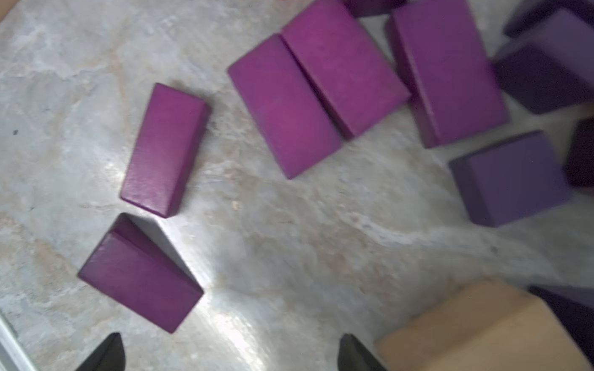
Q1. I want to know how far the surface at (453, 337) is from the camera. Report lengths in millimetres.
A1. 140 mm

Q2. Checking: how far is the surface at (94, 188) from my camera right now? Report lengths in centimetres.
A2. 14.9 cm

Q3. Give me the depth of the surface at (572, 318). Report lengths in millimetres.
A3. 144 mm

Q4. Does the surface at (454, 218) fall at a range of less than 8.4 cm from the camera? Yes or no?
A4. no

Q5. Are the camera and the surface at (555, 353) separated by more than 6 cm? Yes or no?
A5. yes

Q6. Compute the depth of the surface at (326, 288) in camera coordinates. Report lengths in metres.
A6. 0.159 m

